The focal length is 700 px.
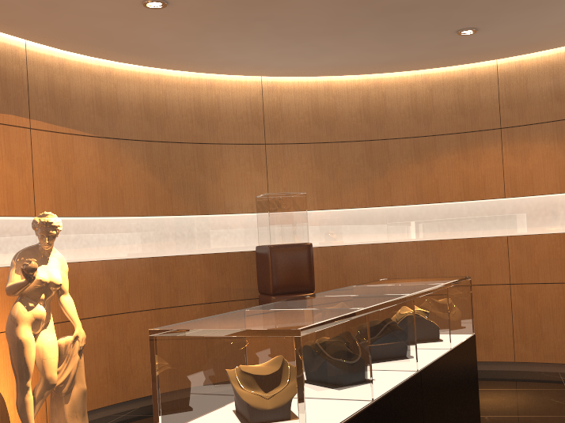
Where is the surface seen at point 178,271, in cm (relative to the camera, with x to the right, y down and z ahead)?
(-105, 61, 714)

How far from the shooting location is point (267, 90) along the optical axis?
7.71 metres

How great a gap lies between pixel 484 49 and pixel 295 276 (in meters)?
2.92

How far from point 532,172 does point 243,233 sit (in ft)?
10.2

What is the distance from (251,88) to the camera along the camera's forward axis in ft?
25.1

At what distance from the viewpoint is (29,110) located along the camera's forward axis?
19.9 ft

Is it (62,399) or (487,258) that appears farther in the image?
(487,258)

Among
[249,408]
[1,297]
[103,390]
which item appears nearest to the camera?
[249,408]

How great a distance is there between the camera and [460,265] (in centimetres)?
755

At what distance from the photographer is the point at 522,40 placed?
21.9ft

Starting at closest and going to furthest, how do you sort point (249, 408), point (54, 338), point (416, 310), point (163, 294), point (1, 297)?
1. point (249, 408)
2. point (416, 310)
3. point (54, 338)
4. point (1, 297)
5. point (163, 294)

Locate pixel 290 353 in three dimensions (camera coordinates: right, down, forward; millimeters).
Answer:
(27, 455, 2237)

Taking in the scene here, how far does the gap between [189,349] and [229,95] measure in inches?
214

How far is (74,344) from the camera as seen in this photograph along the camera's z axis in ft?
17.5

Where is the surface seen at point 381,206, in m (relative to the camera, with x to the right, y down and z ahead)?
(1.10, -0.05, 7.77)

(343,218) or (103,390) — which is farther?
(343,218)

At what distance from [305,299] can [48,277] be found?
2.56 meters

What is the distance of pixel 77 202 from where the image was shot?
643 centimetres

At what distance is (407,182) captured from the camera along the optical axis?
774 cm

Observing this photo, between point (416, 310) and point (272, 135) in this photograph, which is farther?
point (272, 135)

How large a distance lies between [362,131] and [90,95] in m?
2.92

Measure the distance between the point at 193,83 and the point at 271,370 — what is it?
552 cm

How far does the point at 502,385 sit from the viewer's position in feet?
21.9
